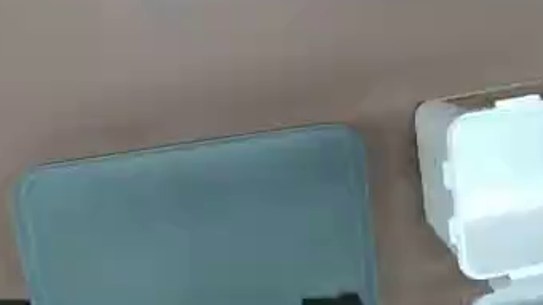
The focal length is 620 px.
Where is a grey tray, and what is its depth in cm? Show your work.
Pixel: (197, 251)
Endpoints: (25, 284), (373, 235)
Apparent span = sqrt((373 - 25)^2 + (284 - 235)^2) = 351 px
Actual span ≈ 35.7 cm
Depth = focal length * actual span / apparent span = 620 * 35.7 / 351 = 63.1 cm
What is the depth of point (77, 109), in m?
0.602
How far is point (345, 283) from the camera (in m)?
0.636
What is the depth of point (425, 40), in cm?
59.5
